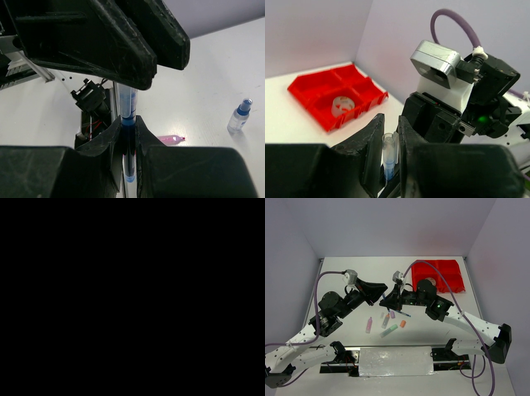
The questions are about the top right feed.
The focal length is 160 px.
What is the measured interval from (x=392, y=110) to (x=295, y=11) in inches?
21.53

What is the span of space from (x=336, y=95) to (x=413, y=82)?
38.8 centimetres

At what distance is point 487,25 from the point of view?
1.948 ft

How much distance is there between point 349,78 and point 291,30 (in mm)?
315

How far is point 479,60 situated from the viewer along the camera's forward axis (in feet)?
0.475

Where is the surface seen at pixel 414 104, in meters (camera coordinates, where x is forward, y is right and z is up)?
(0.175, 0.018, -0.004)

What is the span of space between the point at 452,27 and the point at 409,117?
0.614m

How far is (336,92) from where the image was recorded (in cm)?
62.9

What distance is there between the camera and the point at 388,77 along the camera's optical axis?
91.0 centimetres

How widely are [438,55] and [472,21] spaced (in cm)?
59.4

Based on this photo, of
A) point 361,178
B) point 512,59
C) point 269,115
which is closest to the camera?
point 361,178

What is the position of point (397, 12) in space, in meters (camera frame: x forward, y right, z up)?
(0.759, 0.001, 0.413)

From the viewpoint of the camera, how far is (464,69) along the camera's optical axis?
13.8 centimetres

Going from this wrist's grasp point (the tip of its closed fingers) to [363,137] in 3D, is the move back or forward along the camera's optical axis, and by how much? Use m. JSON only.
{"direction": "back", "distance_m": 0.058}

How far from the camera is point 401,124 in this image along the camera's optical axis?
115 millimetres

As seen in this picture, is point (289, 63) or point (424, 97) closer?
point (424, 97)

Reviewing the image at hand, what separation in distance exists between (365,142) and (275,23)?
26.19 inches

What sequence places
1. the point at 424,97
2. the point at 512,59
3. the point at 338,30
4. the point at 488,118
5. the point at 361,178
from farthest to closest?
the point at 338,30
the point at 512,59
the point at 488,118
the point at 424,97
the point at 361,178

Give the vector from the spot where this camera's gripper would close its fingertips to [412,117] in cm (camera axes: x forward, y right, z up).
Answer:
(2.8, 2.3, -0.2)

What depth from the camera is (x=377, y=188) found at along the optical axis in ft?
0.381

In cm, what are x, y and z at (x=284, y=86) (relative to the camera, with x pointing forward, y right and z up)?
(63.3, -44.4, 5.4)

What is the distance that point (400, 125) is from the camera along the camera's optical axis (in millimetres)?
113

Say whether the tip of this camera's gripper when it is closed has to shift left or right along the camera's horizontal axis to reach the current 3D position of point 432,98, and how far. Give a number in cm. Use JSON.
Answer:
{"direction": "right", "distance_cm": 4.5}

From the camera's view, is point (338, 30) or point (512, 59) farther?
point (338, 30)

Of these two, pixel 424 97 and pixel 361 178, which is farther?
pixel 424 97

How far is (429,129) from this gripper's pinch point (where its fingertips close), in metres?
0.044

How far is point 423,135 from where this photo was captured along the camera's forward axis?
18.8 centimetres
